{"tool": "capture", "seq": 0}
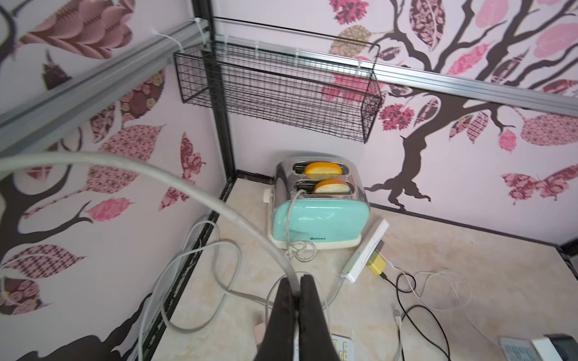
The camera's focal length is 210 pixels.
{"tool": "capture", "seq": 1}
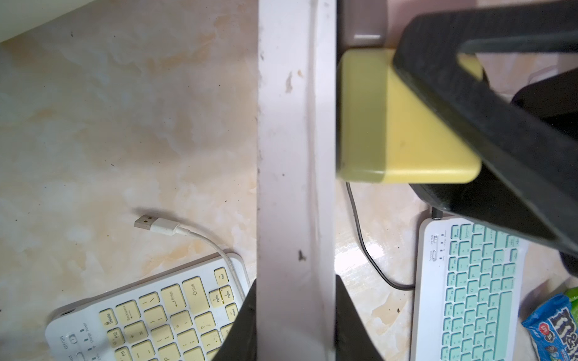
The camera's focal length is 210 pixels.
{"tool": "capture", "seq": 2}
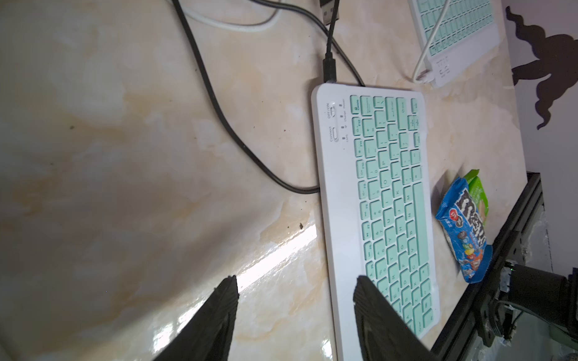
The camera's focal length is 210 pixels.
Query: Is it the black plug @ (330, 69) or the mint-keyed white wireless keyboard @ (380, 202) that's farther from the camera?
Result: The mint-keyed white wireless keyboard
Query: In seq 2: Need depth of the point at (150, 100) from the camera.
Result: Approx. 4.2 inches
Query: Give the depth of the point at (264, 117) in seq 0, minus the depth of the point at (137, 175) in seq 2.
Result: 20.0 inches
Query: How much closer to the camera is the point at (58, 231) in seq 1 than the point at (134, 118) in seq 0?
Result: 7.5 inches
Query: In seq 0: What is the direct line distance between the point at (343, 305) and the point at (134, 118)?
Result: Approx. 23.0 inches
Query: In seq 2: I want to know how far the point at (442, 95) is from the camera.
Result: Approx. 10.2 inches
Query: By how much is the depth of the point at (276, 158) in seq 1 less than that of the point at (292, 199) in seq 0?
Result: 16.4 inches
